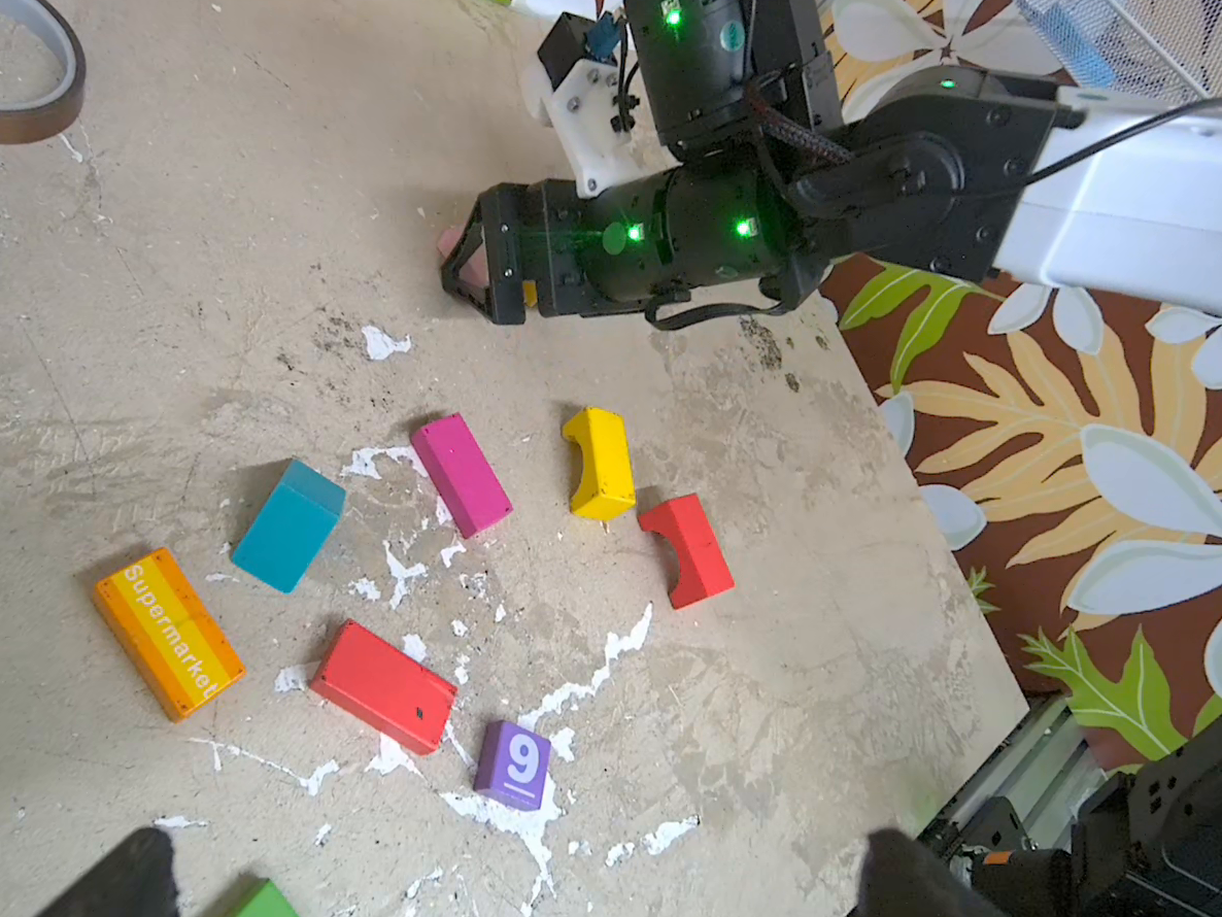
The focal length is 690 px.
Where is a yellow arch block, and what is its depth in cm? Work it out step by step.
Pixel: (607, 494)
Edges: (593, 408), (605, 520)
Size in pixels = √((605 - 593)² + (520 - 408)²) = 113 px
Physical size ≈ 6.4 cm
Distance = focal length × physical size / size in pixels = 690 × 6.4 / 113 = 39.1 cm
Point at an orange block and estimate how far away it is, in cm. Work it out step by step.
Pixel: (146, 601)
Edges: (125, 568), (211, 699)
Size in pixels = √((211 - 125)² + (699 - 568)²) = 157 px
Physical size ≈ 5.7 cm
Distance = focal length × physical size / size in pixels = 690 × 5.7 / 157 = 25.1 cm
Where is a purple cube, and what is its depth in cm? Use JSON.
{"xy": [511, 781], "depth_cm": 31.9}
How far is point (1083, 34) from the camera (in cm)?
55.0
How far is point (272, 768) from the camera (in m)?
0.28
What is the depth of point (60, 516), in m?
0.27
